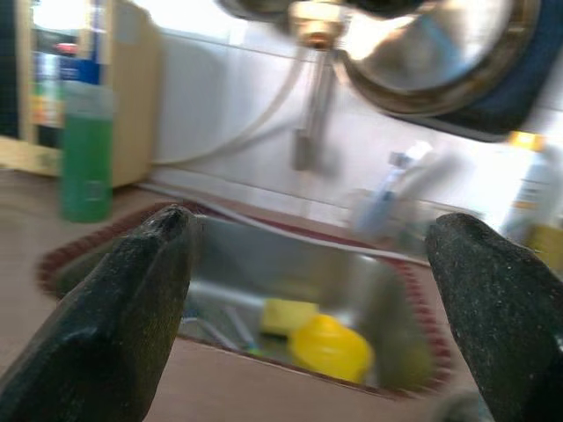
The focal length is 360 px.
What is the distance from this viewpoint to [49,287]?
12.43 inches

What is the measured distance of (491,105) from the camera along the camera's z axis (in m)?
0.54

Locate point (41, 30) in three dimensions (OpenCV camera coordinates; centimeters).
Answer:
(-32.3, -23.6, 47.6)

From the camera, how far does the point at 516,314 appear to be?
6.5 cm

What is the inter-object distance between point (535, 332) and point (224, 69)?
645mm

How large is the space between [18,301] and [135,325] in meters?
0.30

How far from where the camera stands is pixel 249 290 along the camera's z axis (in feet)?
2.05

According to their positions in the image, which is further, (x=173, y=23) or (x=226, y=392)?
(x=173, y=23)

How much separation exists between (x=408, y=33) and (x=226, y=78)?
12.19 inches

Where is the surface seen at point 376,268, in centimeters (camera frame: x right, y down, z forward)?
(15.2, 10.2, 56.3)

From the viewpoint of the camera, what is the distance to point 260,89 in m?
0.63

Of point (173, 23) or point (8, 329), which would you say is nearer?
point (8, 329)

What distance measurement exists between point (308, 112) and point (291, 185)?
0.459ft

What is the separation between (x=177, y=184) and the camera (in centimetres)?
69.3

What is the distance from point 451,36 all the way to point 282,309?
1.581 feet

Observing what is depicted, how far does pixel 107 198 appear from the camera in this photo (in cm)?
46.6

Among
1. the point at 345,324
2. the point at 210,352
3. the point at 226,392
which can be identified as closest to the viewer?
the point at 226,392

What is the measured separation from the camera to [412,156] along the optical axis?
54.8 cm

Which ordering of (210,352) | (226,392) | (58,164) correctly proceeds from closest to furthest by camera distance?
(226,392), (210,352), (58,164)

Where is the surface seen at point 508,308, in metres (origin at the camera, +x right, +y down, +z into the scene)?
(0.043, 0.020, 0.067)

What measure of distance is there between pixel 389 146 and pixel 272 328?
368mm

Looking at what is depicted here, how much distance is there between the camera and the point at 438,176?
0.62 metres

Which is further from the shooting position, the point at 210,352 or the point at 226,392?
the point at 210,352
